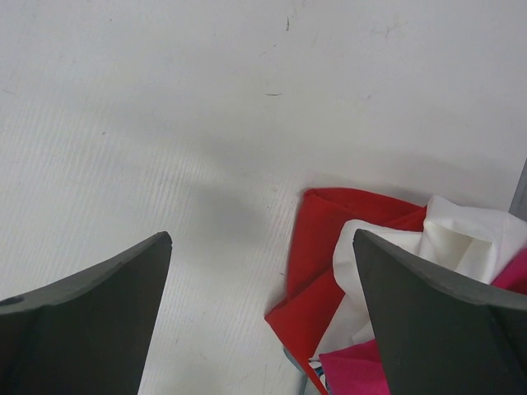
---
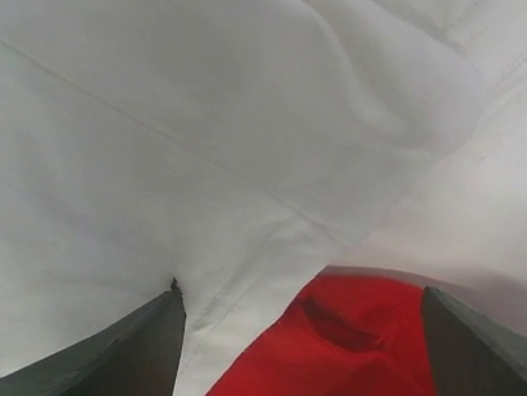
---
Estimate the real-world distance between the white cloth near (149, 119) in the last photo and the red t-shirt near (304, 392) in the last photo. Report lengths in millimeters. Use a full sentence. distance from the white cloth near (149, 119) in the last photo to the red t-shirt near (304, 392) in the last photo is roughly 120 millimetres
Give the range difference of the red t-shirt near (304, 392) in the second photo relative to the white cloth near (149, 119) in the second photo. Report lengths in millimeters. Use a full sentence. Compared with the white cloth near (149, 119) in the second photo, the red t-shirt near (304, 392) in the second photo is farther from the lens by 62 millimetres.
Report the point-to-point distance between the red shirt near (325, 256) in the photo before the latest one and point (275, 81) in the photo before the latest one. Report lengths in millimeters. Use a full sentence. Taking depth into account, the red shirt near (325, 256) in the photo before the latest one and point (275, 81) in the photo before the latest one are 172 millimetres apart.
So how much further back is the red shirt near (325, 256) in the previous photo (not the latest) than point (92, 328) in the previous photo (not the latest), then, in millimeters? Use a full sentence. Seen from the camera, the red shirt near (325, 256) in the previous photo (not the latest) lies further off than point (92, 328) in the previous photo (not the latest) by about 219 millimetres.
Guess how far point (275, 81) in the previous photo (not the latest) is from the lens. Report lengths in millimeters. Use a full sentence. Looking through the camera, point (275, 81) in the previous photo (not the latest) is about 306 millimetres away.
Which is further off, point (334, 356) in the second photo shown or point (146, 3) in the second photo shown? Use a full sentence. Comparing how far point (334, 356) in the second photo shown and point (146, 3) in the second photo shown are from the camera, the farther is point (334, 356) in the second photo shown.
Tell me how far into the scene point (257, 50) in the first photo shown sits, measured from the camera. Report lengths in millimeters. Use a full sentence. Point (257, 50) in the first photo shown appears at a camera distance of 302 millimetres.
